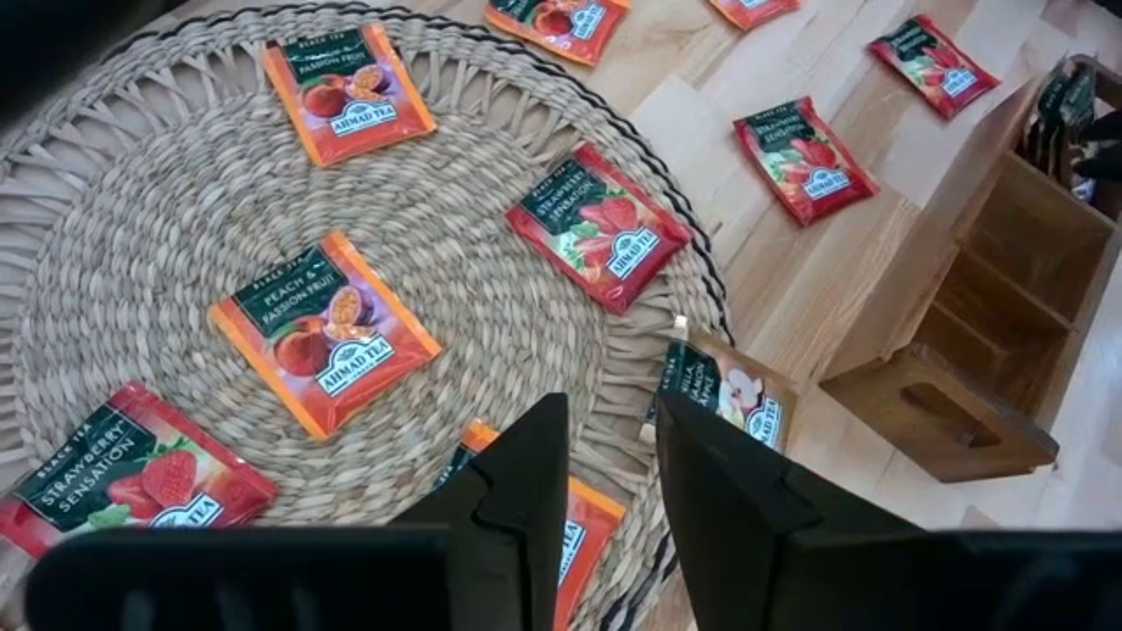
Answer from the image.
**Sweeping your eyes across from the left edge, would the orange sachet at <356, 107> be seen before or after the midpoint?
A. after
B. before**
B. before

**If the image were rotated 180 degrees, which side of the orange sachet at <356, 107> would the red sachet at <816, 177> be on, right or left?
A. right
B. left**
B. left

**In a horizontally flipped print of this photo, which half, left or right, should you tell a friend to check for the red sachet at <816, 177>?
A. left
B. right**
A. left

